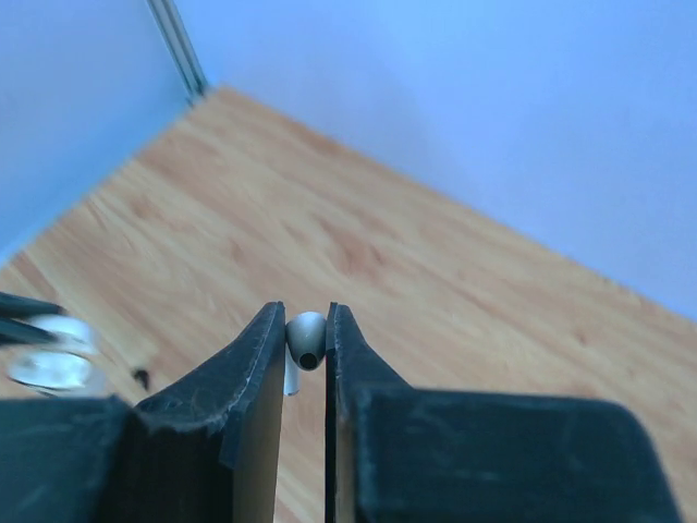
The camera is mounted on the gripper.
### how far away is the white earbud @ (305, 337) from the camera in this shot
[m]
Roughly 0.109 m.

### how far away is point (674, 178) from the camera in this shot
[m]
Roughly 0.434 m.

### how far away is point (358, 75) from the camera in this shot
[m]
Roughly 0.595 m.

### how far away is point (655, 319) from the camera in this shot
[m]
Roughly 0.548 m.

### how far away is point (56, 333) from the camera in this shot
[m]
Roughly 0.259 m.

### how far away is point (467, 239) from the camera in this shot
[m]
Roughly 0.624 m.

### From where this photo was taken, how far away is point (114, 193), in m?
Close to 0.725 m.

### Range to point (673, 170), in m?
The camera is 0.429 m from point (673, 170).

